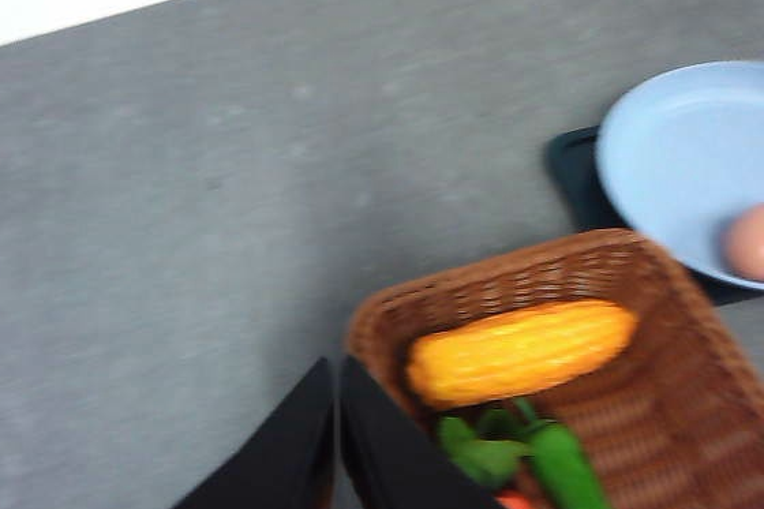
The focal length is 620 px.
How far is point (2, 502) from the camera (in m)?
0.400
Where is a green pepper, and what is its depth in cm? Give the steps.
Location: (562, 468)
Edge pixels: (542, 485), (588, 462)
Span in the image = √((588 − 542)² + (485 − 462)²) = 51 px
True span ≈ 2.7 cm
Distance from the camera = focal length × true span / span in the image = 620 × 2.7 / 51 = 32.8 cm
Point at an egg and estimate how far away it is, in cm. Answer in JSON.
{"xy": [744, 240], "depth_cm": 40.9}
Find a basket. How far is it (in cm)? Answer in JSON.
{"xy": [669, 418], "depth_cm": 36.1}
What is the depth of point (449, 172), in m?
0.508
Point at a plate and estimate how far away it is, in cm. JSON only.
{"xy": [680, 142], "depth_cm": 48.8}
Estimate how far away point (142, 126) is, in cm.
59.1
